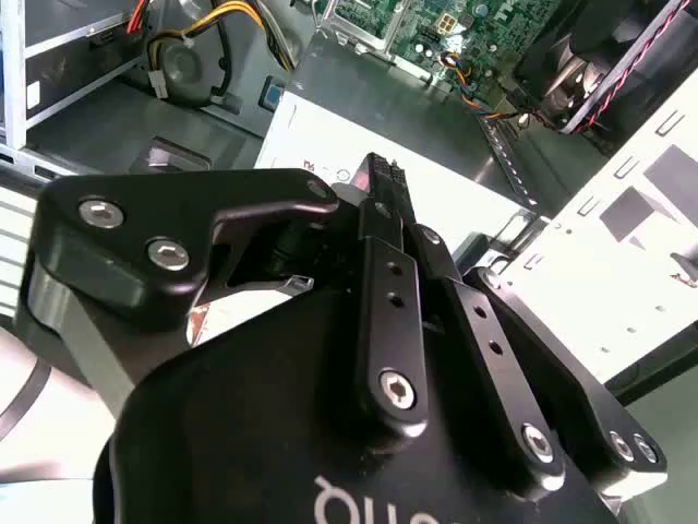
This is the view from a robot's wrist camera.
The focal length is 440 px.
Prompt: How far does point [489, 215] lie from the point of view of this shot?
Response: 22.2 cm

Prompt: What's the distance from my viewpoint to point [244, 80]?
Response: 33.4 cm

Prompt: Which is the more distant of point [354, 46] and point [245, 371]?
Response: Point [354, 46]

Prompt: At what distance from the camera does point [660, 314] appear?
Response: 47.7 cm

Prompt: What's farther from the viewpoint: point [524, 161] or point [504, 394]?
Response: Point [524, 161]

